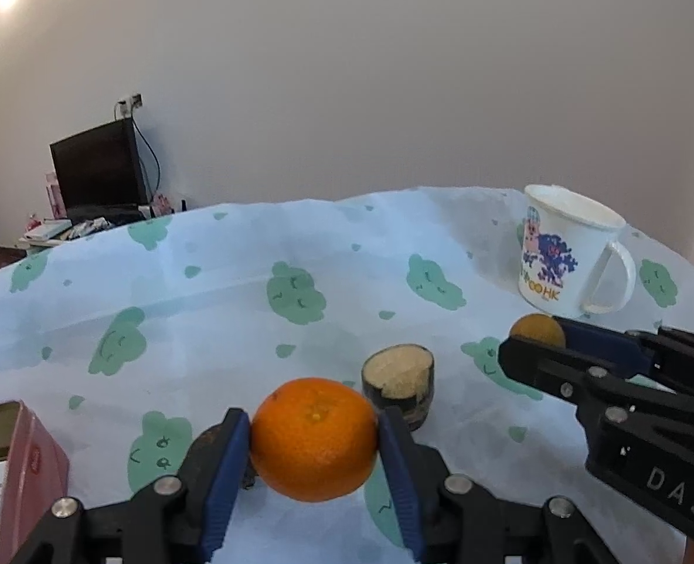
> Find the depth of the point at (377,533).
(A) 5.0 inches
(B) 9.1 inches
(A) 5.0 inches
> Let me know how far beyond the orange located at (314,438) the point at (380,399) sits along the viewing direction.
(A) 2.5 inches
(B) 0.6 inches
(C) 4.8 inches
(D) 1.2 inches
(A) 2.5 inches
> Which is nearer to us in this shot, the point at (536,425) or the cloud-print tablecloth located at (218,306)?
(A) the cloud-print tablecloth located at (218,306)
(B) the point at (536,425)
(B) the point at (536,425)
